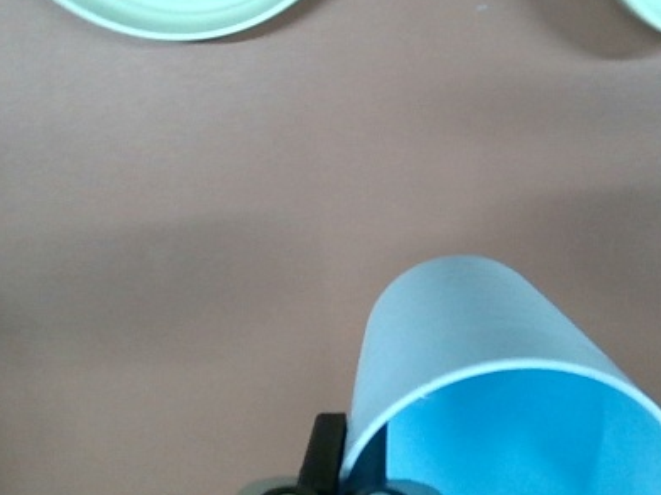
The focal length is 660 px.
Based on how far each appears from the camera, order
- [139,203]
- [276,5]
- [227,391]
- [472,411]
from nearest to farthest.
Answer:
[472,411], [276,5], [139,203], [227,391]

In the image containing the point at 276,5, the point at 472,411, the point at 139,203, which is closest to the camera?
the point at 472,411

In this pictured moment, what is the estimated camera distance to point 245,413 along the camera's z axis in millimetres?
412

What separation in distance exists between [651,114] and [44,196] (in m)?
0.344

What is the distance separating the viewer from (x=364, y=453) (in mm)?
140

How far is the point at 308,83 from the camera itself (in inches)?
14.06

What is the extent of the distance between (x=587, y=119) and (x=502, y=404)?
0.672 feet

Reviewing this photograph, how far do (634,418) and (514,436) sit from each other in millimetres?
54

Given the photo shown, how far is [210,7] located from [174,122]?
66 millimetres

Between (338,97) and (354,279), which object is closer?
(338,97)

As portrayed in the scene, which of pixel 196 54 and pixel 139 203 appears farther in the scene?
pixel 139 203

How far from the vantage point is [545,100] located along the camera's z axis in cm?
35.0

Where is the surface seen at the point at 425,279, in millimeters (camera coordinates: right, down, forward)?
(28, 9, 192)

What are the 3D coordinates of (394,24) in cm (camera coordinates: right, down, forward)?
(3.5, -12.0, 34.6)

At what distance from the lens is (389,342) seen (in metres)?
0.163

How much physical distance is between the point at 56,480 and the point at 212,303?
15.9 centimetres

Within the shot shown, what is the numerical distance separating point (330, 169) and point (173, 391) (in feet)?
0.549

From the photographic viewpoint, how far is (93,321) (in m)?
0.402

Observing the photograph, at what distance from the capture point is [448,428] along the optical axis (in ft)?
0.700

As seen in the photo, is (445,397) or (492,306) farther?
(445,397)

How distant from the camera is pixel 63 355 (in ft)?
1.343

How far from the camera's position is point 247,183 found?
374mm

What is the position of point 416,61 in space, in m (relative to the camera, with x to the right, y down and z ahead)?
(0.047, -0.101, 0.350)
